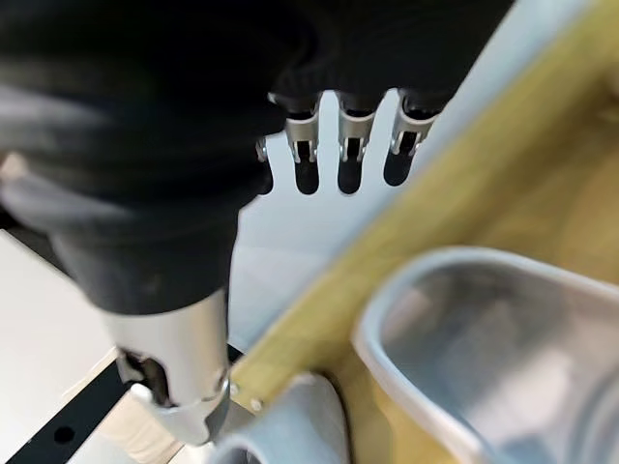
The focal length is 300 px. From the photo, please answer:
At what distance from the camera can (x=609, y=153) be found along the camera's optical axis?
0.721 feet

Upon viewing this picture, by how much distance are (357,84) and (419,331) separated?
0.209m

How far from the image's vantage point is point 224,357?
8.5 centimetres

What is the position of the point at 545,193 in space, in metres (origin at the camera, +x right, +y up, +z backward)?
(0.192, 0.041, -0.234)

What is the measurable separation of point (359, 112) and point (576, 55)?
0.265m

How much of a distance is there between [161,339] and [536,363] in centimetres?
20.4

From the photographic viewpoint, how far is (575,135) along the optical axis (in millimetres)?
252

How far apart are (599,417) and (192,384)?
220 millimetres

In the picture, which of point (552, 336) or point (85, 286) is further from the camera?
point (552, 336)

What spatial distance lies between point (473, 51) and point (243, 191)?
62mm

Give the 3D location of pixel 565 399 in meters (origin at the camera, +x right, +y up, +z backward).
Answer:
(0.142, -0.080, -0.159)

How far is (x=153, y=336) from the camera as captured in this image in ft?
0.217

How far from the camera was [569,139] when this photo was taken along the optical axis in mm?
254

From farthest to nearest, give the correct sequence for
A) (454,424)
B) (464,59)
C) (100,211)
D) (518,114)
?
(518,114), (454,424), (464,59), (100,211)

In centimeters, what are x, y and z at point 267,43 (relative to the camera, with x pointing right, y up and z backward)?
(-0.5, 3.5, -5.3)

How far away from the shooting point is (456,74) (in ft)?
0.247

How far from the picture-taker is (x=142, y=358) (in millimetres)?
69

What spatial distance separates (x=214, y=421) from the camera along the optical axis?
0.094 metres

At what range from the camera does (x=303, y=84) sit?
73mm

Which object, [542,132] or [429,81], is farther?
[542,132]

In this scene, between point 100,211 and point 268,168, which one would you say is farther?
point 268,168

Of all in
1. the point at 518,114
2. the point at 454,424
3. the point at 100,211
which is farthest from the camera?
the point at 518,114

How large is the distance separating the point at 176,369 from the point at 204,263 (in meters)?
0.029
